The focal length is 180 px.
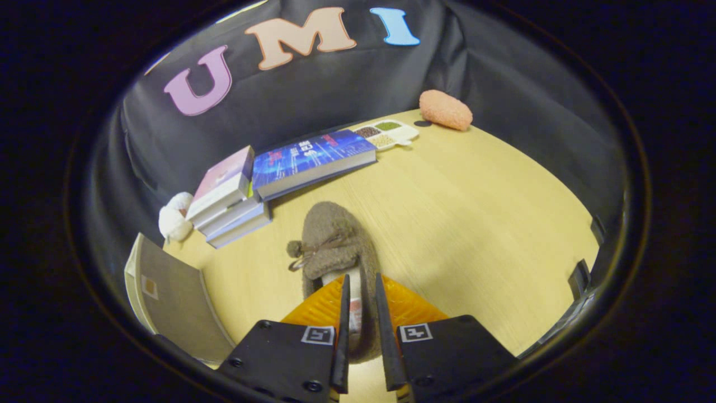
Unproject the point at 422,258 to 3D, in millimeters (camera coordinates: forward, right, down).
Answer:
(229, 80, 76)

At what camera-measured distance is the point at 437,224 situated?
26.2 cm

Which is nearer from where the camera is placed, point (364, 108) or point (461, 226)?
point (461, 226)

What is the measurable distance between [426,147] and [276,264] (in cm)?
43.8

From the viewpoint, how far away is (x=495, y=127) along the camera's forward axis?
0.555 meters

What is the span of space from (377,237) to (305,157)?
0.243 meters

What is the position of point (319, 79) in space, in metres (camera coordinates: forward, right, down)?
(0.475, -0.155, -0.523)

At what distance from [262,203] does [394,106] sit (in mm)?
676

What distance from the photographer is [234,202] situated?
0.279 meters

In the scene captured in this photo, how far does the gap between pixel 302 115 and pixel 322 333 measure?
718 millimetres

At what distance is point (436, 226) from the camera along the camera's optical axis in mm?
259

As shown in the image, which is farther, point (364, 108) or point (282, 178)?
point (364, 108)

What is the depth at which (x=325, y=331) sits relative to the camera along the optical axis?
6.4 centimetres

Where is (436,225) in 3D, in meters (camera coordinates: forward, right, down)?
(0.260, 0.111, 0.029)

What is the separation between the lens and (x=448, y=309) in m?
0.172

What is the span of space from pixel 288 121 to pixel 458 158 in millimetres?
585

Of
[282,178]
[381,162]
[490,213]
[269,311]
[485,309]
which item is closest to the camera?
[485,309]

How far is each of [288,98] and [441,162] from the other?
0.563 meters

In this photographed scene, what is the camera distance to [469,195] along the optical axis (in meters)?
0.291

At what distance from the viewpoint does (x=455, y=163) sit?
359 mm

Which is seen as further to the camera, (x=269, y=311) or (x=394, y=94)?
(x=394, y=94)

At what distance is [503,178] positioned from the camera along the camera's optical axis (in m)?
0.307

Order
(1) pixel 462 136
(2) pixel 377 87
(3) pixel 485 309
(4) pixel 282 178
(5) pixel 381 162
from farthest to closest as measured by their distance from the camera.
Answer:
(2) pixel 377 87 > (1) pixel 462 136 > (5) pixel 381 162 > (4) pixel 282 178 > (3) pixel 485 309
